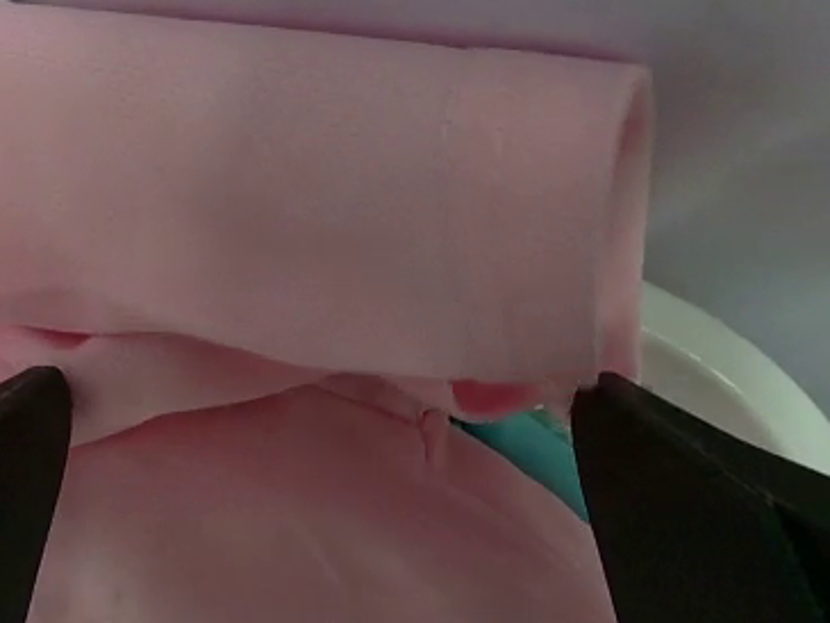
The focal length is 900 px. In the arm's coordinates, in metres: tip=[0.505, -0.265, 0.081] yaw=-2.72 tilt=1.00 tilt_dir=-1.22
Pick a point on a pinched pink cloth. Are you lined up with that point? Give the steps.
Pinched pink cloth: pixel (283, 248)
Where the gripper would land, going straight down: (302, 375)
Error right in the picture ≈ -0.007 m
Error up in the picture ≈ 0.017 m
Picture right, in the arm's axes = (cos(yaw), sin(yaw)) = (cos(-2.72), sin(-2.72)) = (-0.912, -0.409)
Picture up, in the arm's axes = (-sin(yaw), cos(yaw)) = (0.409, -0.912)
Move = error right · picture right + error up · picture up = -0.007 · (-0.912, -0.409) + 0.017 · (0.409, -0.912) = (0.013, -0.013) m
Target = tip + move = (0.505, -0.265) + (0.013, -0.013) = (0.518, -0.278) m
Length of the move = √(0.013² + (-0.013)²) = 0.018 m
Lined up (within 0.02 m)? 0.018 < 0.02, so yes
